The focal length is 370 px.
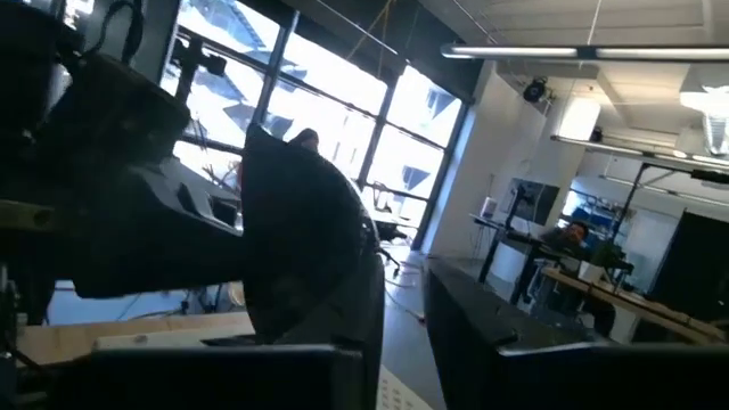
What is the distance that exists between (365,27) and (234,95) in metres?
1.44

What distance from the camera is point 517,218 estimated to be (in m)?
3.25

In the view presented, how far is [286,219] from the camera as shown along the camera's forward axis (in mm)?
147

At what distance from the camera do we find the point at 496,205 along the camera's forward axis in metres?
3.54

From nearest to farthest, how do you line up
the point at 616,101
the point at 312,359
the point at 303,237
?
1. the point at 312,359
2. the point at 303,237
3. the point at 616,101

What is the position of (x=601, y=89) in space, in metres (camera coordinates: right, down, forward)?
(2.728, -1.376, 4.336)

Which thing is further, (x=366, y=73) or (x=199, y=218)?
(x=366, y=73)

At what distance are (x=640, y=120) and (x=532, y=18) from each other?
230.8 centimetres

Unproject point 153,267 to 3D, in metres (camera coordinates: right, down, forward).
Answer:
(-0.094, 0.027, 0.157)

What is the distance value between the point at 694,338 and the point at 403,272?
8.946ft

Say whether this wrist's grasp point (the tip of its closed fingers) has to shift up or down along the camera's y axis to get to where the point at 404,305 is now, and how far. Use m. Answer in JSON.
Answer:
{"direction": "down", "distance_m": 0.918}

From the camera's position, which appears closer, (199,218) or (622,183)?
(199,218)

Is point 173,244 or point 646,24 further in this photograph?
point 646,24

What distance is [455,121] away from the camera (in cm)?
494.7

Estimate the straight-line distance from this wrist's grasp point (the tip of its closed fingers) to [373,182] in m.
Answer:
4.33

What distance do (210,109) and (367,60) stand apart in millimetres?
1700

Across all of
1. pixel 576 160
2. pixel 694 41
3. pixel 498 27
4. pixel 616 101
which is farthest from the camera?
pixel 576 160

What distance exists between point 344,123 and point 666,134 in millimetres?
4103

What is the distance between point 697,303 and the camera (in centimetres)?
231.2

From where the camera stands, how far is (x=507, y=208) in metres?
3.33

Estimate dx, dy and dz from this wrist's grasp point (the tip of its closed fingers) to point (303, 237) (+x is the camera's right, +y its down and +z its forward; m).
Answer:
(-0.037, -0.006, 0.035)

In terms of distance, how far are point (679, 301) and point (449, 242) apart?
2883 mm

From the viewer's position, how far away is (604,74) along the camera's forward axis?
406.2 cm

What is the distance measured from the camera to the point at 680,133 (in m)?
4.36

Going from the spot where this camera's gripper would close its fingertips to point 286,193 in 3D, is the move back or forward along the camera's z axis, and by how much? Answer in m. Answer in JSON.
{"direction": "forward", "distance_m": 0.037}

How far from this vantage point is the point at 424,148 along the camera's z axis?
476.8cm

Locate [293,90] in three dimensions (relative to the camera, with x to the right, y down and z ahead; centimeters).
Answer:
(-76.4, -111.0, 355.5)
